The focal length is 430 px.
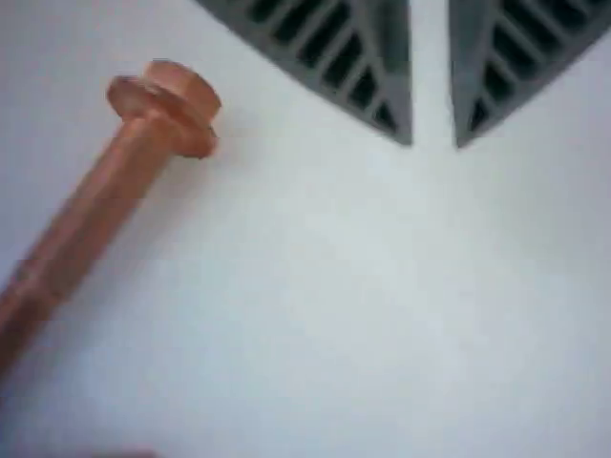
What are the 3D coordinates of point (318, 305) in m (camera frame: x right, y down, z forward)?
(0.010, 0.036, 0.189)

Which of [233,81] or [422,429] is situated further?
[422,429]

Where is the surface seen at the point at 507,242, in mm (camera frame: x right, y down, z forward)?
(84, 8, 172)

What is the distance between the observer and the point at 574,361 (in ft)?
0.628

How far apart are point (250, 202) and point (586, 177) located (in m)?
0.125

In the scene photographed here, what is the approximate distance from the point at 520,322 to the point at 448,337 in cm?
3.0

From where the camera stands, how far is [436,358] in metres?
0.196

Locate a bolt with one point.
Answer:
(115, 201)

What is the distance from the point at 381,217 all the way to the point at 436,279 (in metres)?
0.037

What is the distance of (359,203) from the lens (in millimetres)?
169

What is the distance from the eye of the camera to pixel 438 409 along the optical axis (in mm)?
207

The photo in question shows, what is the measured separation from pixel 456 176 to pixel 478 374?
9.6cm

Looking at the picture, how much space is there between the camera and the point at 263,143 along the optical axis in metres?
0.162

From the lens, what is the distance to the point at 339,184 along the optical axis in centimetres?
16.6

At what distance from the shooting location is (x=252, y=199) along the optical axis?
0.563 ft

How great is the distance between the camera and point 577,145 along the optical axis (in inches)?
6.10
